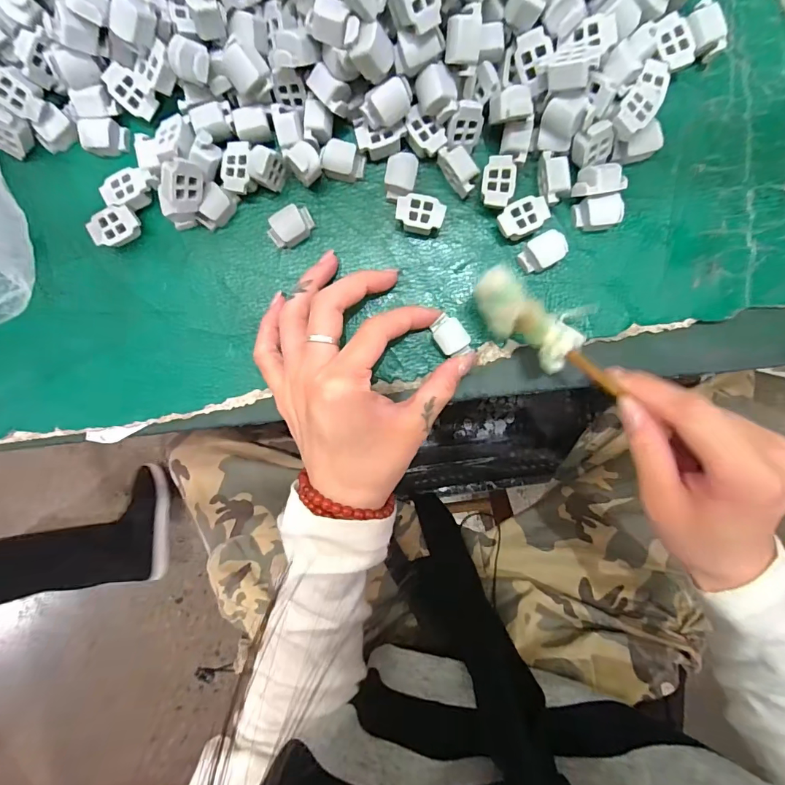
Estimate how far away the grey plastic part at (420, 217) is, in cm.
24.7
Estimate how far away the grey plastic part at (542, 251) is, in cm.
24.8
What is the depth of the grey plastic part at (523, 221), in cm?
24.4
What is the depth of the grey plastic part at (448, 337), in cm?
25.0
